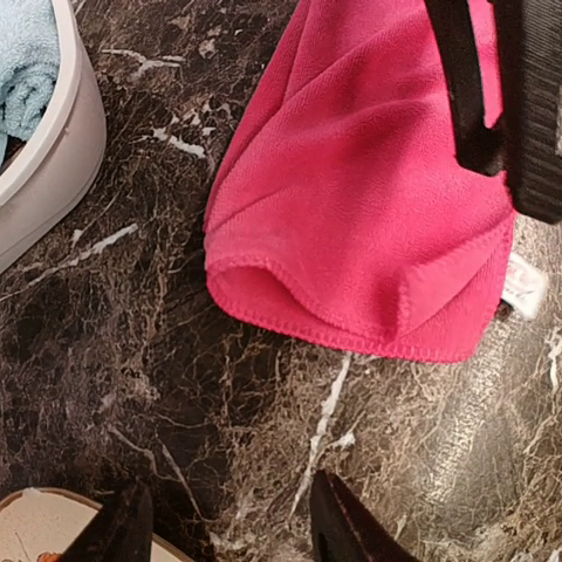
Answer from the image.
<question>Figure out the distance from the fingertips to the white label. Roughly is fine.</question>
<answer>It measures 15 cm.</answer>
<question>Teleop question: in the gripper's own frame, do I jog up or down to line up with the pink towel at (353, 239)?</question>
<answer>It's up.</answer>
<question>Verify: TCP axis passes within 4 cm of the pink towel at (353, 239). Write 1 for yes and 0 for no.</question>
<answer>0</answer>
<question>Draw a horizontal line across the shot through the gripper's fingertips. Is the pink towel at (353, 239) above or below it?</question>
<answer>The pink towel at (353, 239) appears above the gripper's fingertips in the shot.</answer>
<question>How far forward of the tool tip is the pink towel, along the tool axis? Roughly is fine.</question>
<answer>About 11 cm along the axis.</answer>
